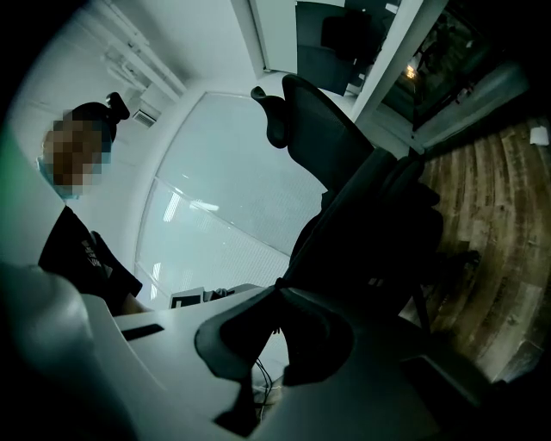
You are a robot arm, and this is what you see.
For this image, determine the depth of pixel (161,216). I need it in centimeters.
119.5 cm

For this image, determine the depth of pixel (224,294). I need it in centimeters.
21.6 cm

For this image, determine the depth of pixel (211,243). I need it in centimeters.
111.2 cm

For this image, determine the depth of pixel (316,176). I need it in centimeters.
70.7 cm

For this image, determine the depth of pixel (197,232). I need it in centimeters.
113.1 cm

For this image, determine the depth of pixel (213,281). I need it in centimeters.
111.2 cm

